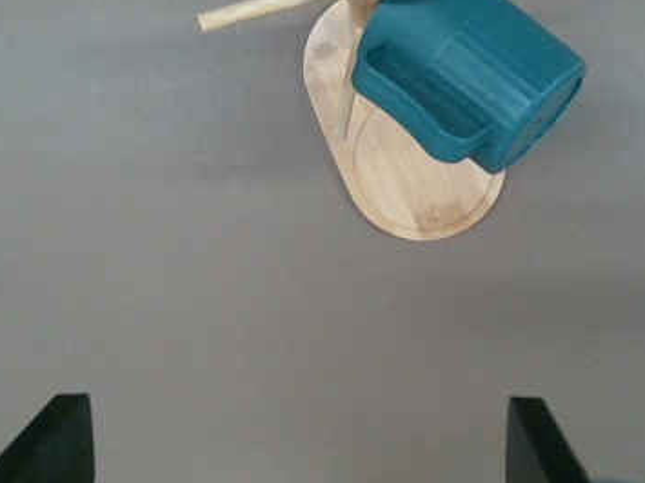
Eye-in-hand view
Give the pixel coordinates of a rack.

[420, 193]

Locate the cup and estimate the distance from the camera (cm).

[475, 64], 32.9 cm

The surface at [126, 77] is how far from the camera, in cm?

59.5 cm

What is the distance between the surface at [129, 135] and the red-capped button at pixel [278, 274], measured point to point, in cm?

The camera can't see the red-capped button from here.

